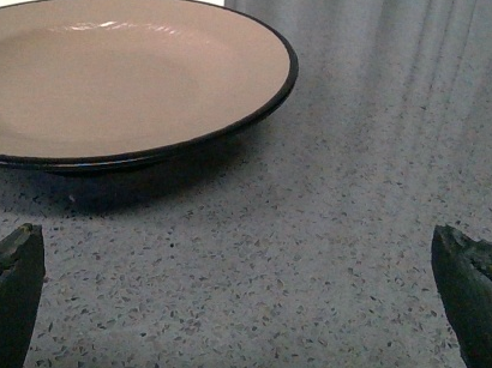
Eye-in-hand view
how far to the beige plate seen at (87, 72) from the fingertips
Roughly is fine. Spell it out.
two hundred thirty millimetres

